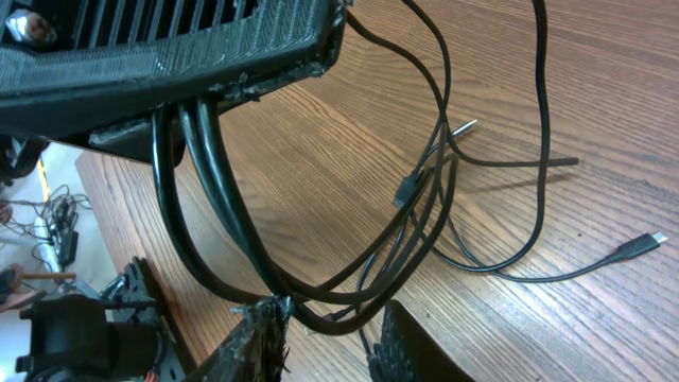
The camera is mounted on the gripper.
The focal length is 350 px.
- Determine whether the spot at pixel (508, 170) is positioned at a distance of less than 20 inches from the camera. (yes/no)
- Yes.
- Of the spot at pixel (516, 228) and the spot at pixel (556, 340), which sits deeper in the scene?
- The spot at pixel (516, 228).
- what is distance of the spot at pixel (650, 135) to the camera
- 11.9 inches.
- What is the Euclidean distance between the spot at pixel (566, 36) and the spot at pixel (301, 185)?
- 13.7 inches.
